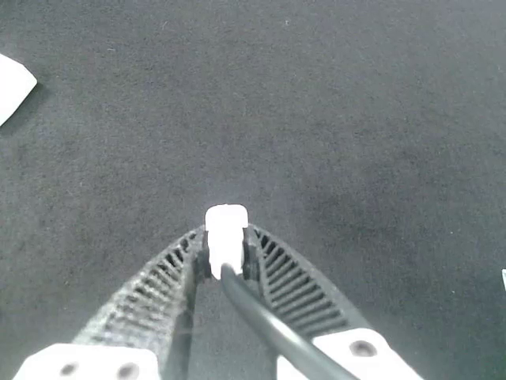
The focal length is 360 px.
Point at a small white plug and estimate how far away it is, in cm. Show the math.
Position in the image: (227, 226)
Edges: (207, 243), (244, 240)
Size in the image = √((244 - 207)² + (243 - 240)²) = 37 px
True size ≈ 1.3 cm
Depth = focal length · true size / size in the image = 360 · 1.3 / 37 = 12.6 cm
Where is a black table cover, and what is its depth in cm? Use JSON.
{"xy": [332, 111], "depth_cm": 27.0}
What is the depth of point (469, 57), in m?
0.290
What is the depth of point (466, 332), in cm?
22.0
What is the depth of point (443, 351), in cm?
21.6
